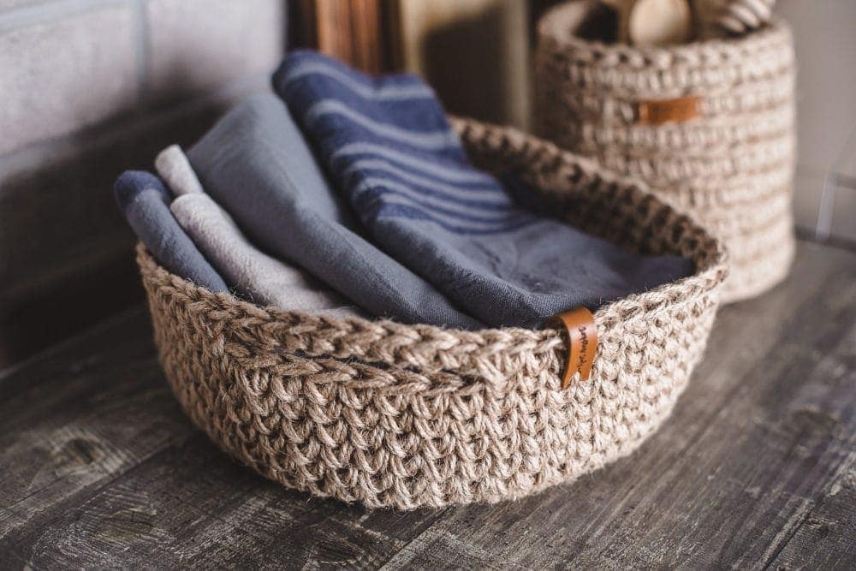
Looking at the leather tag on basket at pixel (x=578, y=342) and the folded cloth at pixel (x=451, y=202), the camera sits closer to the leather tag on basket.
From the look of it, the white folded towel at pixel (x=239, y=248) is 0.69 m from the camera.
The camera's distance to point (x=783, y=123) is greater than its distance to the woven jute basket at pixel (x=445, y=377) by 0.22 m.
From the look of it, point (x=328, y=365) is 0.62 m from the camera.
